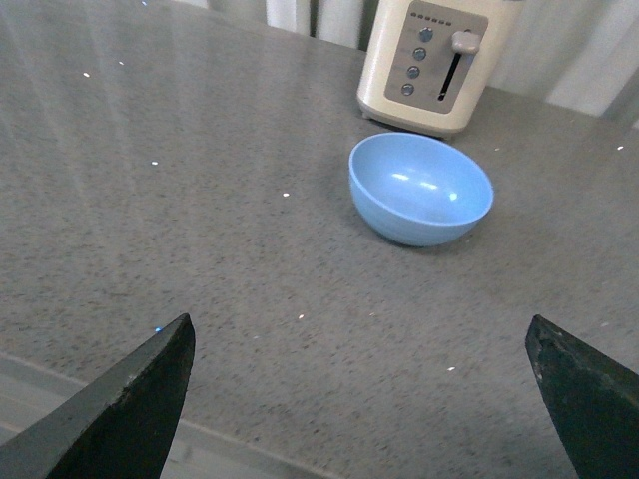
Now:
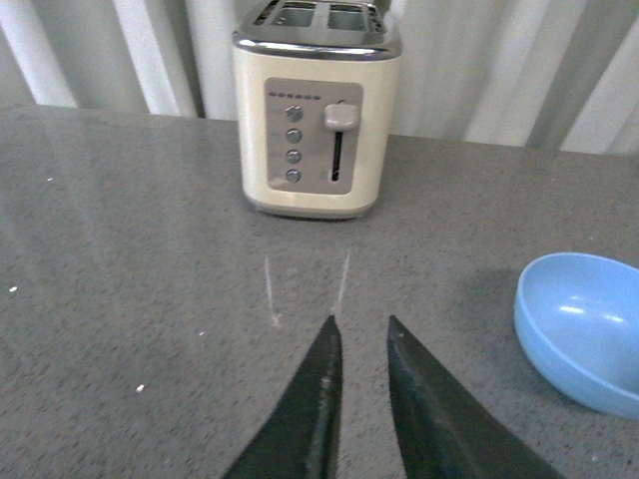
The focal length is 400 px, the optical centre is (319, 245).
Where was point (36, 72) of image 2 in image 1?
out of view
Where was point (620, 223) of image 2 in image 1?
out of view
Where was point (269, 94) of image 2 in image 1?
[410, 14]
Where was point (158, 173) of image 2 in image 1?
[277, 72]
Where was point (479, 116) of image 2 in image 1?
[569, 76]
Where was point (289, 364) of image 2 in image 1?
hidden
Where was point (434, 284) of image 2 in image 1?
[503, 200]
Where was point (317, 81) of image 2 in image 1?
[452, 9]
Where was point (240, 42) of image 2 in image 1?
out of view
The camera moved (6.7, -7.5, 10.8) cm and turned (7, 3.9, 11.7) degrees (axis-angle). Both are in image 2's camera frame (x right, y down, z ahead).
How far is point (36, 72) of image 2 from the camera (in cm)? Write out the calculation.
Same point in image 1: out of view, so can't triangulate
Depth ~ 60.3 cm
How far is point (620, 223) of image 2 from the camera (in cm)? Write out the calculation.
Same point in image 1: out of view, so can't triangulate
Depth ~ 50.4 cm
